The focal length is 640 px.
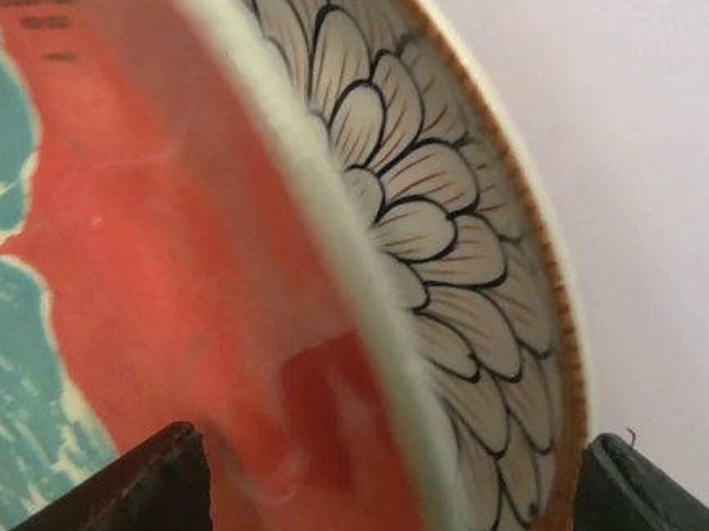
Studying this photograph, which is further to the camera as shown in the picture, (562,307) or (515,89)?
(515,89)

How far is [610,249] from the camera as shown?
309 millimetres

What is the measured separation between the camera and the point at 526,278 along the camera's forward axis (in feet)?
0.376

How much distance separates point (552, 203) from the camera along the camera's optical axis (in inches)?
12.72

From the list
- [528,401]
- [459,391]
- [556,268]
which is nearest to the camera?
[556,268]

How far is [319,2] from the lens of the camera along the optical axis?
0.443ft

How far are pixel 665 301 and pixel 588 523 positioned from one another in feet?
0.771

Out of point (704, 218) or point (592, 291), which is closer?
point (704, 218)

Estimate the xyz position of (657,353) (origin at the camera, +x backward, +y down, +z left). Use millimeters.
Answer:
(-310, 44, -150)

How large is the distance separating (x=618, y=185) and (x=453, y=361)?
18.0 centimetres

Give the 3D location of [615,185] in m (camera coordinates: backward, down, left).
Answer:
(-0.296, -0.038, -0.124)

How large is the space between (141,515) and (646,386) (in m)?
0.306

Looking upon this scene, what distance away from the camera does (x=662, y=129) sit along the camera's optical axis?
10.67 inches

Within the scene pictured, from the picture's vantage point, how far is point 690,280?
0.937 ft

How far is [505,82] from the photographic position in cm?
31.8

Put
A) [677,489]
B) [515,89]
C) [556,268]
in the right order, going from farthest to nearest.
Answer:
[515,89]
[556,268]
[677,489]

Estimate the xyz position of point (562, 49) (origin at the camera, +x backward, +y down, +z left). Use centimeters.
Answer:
(-29.0, -10.1, -9.8)

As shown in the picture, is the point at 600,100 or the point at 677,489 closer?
the point at 677,489

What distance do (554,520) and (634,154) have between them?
21.0 centimetres

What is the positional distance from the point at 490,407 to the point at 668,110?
0.187 metres

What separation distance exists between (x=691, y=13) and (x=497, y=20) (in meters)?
0.093

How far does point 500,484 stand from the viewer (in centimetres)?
14.6

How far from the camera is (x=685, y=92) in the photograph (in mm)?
259
